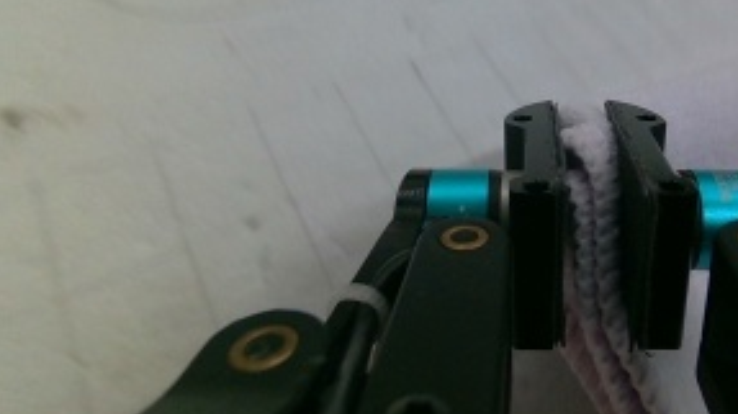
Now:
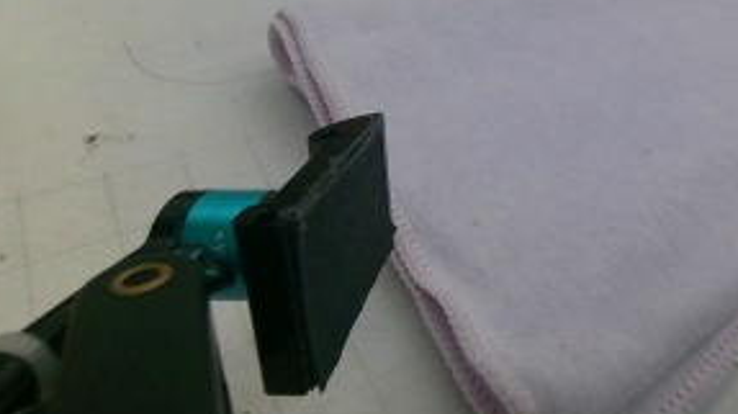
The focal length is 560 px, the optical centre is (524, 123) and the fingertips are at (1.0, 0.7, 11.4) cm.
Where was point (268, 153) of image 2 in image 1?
[286, 142]
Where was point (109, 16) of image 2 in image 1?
out of view
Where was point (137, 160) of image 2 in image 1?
[86, 155]
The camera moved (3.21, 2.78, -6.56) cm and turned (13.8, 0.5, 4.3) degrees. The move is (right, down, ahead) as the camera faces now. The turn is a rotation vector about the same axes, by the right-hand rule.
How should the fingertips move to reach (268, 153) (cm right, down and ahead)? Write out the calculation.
Match in image 1: (286, 142)
Lens distortion: small
With the camera's turn undone = (286, 142) rotated by (-13.8, -0.5, -4.3) degrees = (277, 300)
Shift in y = 300 - 153 = 147 px
Pixels from centre = 300 - 123 = 177 px
Depth = (focal length * move down - pixels from centre * move ahead) / shift = (560 * 2.78 - 177 * (-6.56)) / 147 = (1556.8 - (-1161.12)) / 147 = 2717.92 / 147 = 18.5 cm
Right of the camera = (x - centre x) * depth / focal length = (268 - 524) * 18.5 / 560 = -8.5 cm
Down from the camera = (y - centre y) * depth / focal length = (153 - 123) * 18.5 / 560 = 1.0 cm
From the fingertips = (right, down, depth) - fingertips = (-8.5, 1.0, 18.5) - (1.0, 0.7, 11.4) = (-9.5, 0.3, 7.1) cm
Between the fingers? no
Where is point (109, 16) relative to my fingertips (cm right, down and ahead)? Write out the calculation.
Match in image 1: out of view, so can't triangulate
Depth by eye ~ 22.0 cm
Right of the camera ~ -16.5 cm
Down from the camera ~ -4.3 cm
From the fingertips = (right, down, depth) - fingertips = (-16.5, -4.3, 22.0) - (1.0, 0.7, 11.4) = (-17.5, -5.0, 10.6) cm
Between the fingers? no
